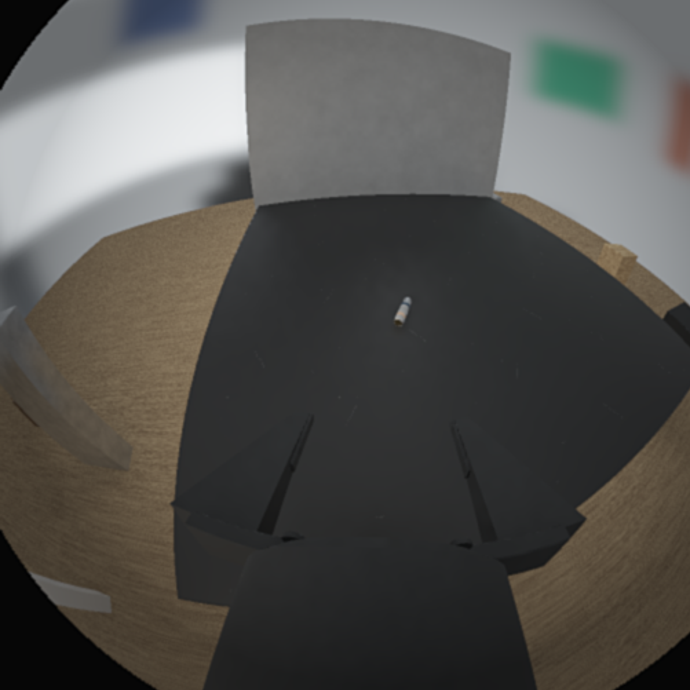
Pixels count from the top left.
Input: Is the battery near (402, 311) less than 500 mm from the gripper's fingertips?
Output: yes
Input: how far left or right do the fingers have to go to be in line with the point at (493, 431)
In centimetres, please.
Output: 9.3 cm to the right or so.
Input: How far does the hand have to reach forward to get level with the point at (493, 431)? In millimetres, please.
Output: Close to 76 mm.
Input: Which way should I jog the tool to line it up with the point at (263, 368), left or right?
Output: The point at (263, 368)? left.
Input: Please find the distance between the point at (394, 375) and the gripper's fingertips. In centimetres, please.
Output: My estimate: 14.1 cm.
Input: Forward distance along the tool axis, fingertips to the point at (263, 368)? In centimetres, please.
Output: 12.8 cm or so.
